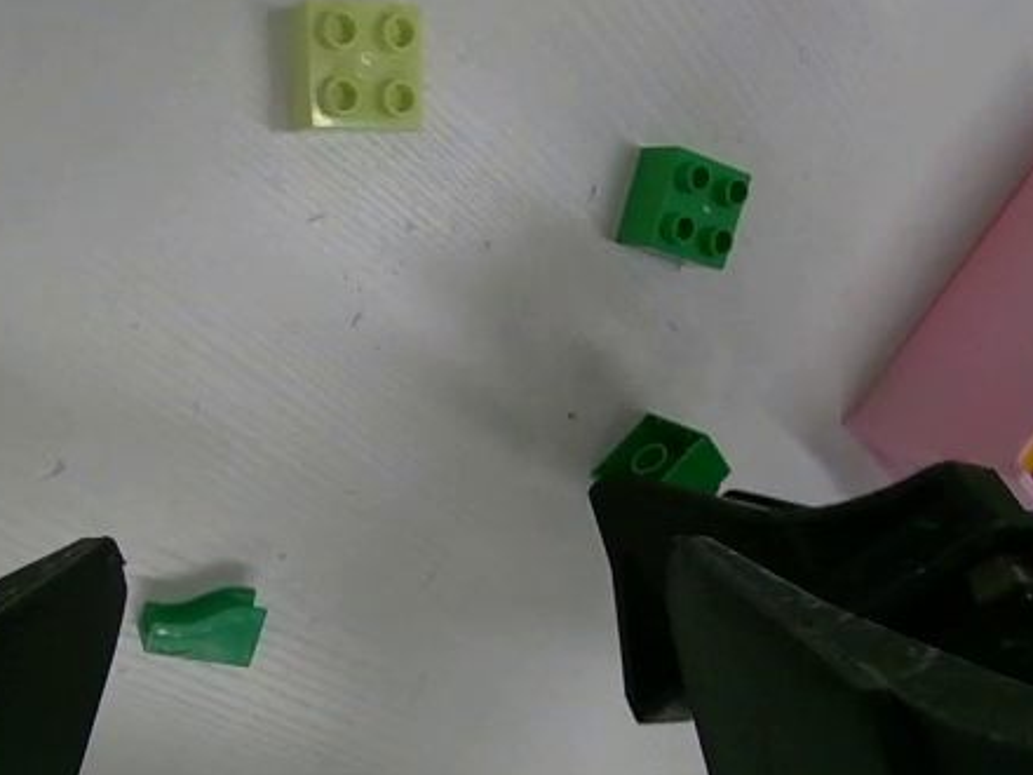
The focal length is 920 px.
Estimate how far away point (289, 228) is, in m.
0.259
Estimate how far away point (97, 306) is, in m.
0.244
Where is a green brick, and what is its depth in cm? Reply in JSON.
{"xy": [686, 198], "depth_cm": 28.8}
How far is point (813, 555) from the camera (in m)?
0.206
